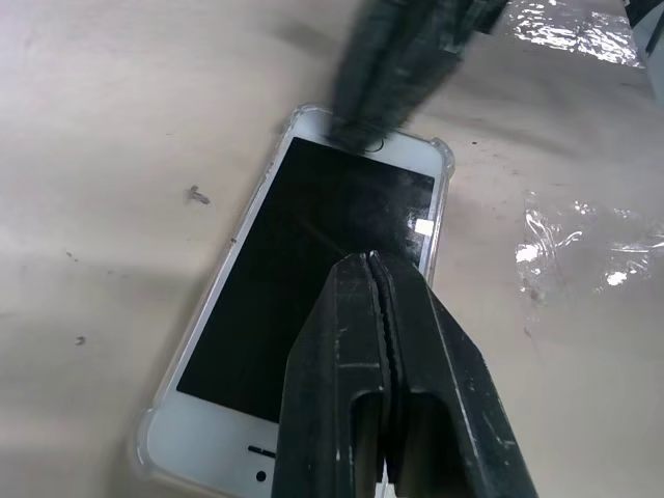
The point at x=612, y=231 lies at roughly 13.8 cm from the camera.
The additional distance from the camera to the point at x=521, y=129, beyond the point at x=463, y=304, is 4.2 cm.
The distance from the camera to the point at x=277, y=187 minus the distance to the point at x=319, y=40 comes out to -3.9 cm.
